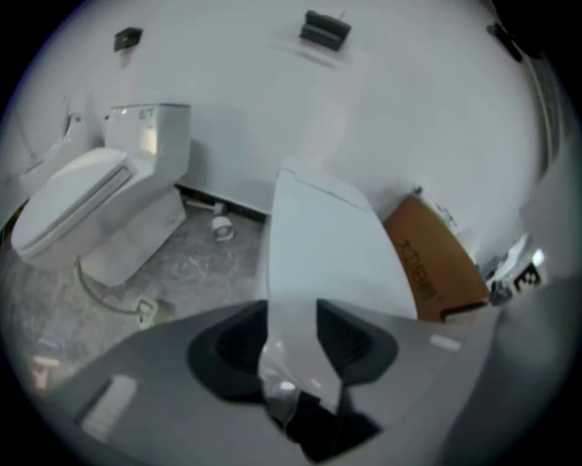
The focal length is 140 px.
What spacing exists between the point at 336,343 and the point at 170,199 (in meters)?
0.821

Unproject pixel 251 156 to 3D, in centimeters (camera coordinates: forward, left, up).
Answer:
(62.7, 20.7, 39.3)

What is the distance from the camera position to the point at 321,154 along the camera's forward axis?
1.979ft

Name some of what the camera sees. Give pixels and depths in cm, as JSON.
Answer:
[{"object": "lid", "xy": [326, 245], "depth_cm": 25.2}]

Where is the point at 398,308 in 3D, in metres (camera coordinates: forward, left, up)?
(0.215, -0.216, -0.154)

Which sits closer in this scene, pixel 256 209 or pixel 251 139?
pixel 251 139

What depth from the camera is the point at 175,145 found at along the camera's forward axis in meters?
0.373

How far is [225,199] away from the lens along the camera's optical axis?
81.2 cm

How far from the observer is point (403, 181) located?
63.5 centimetres

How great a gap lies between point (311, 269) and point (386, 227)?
83.8 cm

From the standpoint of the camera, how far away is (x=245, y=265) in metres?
0.677

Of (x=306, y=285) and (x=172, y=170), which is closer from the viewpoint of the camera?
(x=306, y=285)

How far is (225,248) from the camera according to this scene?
692 mm

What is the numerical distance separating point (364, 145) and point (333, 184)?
1.000 feet

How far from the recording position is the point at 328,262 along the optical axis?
226mm

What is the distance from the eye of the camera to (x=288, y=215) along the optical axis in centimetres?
26.7

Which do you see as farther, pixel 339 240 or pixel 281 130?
pixel 281 130

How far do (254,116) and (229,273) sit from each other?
2.451 feet
